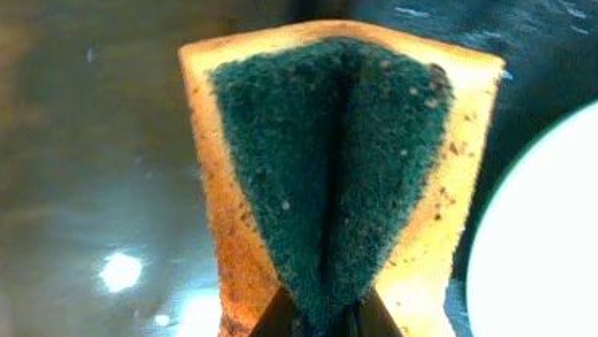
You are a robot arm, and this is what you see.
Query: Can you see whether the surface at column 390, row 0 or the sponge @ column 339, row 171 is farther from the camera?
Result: The surface at column 390, row 0
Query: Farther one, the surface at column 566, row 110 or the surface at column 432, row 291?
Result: The surface at column 566, row 110
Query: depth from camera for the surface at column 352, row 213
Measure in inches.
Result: 3.4 inches
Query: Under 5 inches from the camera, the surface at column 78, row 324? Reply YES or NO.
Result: NO
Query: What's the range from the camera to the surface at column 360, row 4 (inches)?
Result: 8.7 inches
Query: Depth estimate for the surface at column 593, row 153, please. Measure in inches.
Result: 10.0 inches
